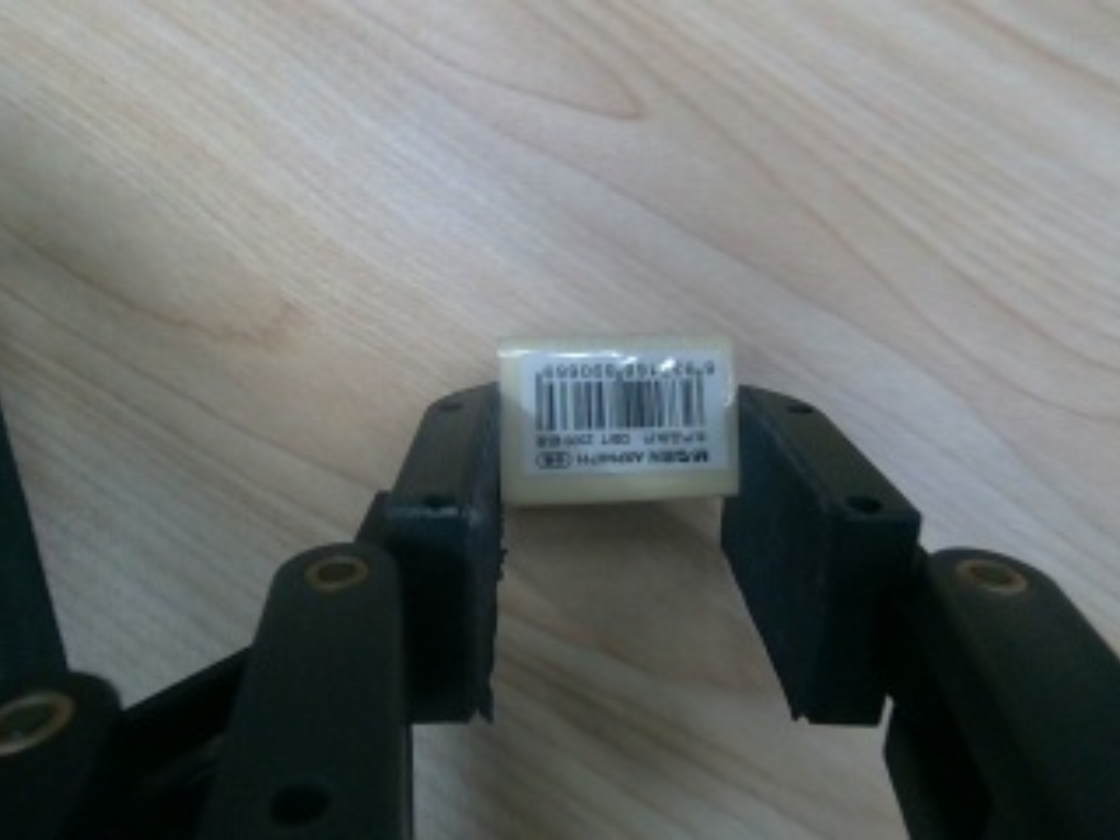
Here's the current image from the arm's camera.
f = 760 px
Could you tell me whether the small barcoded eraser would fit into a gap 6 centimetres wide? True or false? True
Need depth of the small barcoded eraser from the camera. From the lens, the small barcoded eraser is about 10.8 centimetres away.
